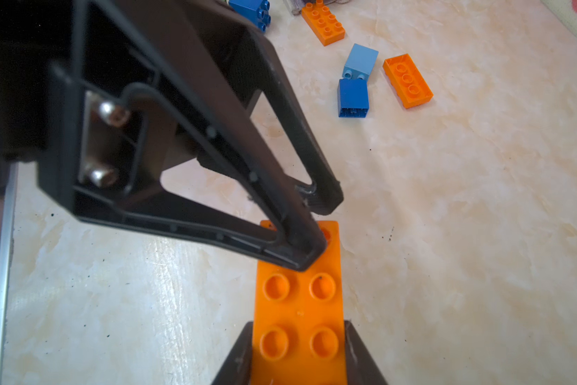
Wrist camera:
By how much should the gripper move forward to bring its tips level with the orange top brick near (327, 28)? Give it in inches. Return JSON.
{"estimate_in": 12.0}
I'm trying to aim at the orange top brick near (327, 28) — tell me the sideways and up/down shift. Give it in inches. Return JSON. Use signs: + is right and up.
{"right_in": 1.5, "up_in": 5.5}
